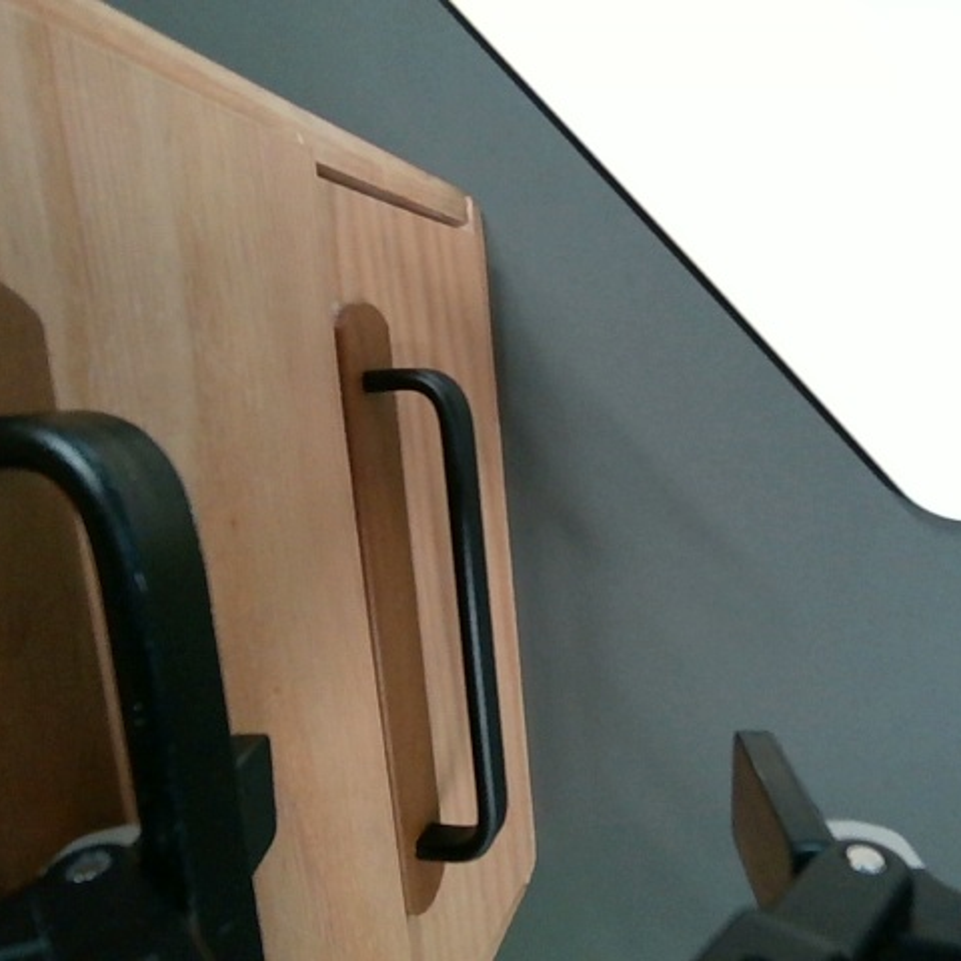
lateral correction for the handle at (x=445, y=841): left
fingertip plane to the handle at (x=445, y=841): 0.101 meters
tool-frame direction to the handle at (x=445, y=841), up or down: down
